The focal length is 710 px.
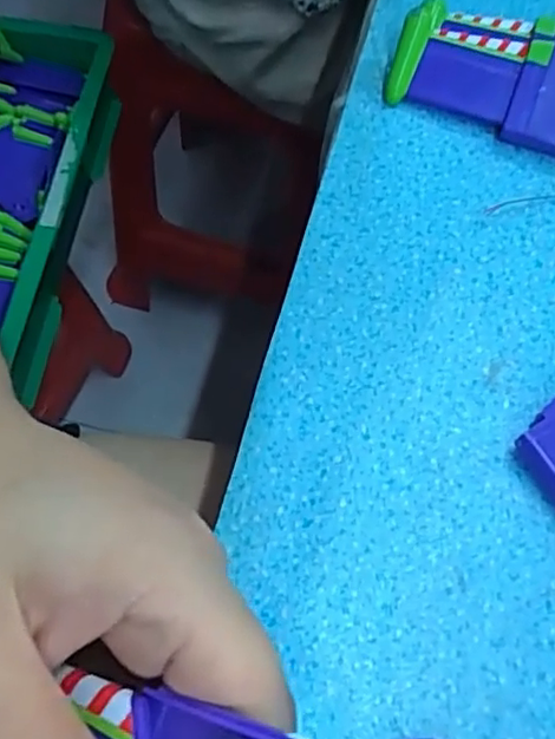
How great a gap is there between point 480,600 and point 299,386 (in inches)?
3.72

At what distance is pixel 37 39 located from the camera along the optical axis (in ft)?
2.20

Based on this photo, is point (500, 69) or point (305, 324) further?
point (500, 69)

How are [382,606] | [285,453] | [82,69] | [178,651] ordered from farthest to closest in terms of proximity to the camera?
[82,69], [285,453], [382,606], [178,651]

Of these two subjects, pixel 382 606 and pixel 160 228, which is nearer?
pixel 382 606

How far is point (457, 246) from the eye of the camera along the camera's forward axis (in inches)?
11.23

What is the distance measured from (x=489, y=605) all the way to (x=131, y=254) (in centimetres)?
87.3

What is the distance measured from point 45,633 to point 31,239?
492 mm

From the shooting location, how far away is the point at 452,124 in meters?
0.31

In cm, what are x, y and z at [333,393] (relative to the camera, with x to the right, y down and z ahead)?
(2.0, 0.9, 25.6)

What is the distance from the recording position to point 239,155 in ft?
4.13

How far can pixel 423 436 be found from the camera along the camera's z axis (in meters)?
0.25

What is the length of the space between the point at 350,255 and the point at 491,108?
0.10 m

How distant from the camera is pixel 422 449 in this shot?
24.6 cm

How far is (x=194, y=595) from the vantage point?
0.14m

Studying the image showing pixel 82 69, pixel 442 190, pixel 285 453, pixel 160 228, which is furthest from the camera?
pixel 160 228

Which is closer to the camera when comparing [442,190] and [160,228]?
[442,190]

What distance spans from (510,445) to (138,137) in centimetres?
84.4

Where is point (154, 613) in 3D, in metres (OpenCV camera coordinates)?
(-0.023, 0.046, 0.138)

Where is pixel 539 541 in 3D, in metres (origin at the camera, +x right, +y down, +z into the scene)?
(0.087, 0.057, 0.230)

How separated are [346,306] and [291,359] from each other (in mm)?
32

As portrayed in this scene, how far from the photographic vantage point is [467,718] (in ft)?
0.68

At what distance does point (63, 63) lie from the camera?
2.244 ft
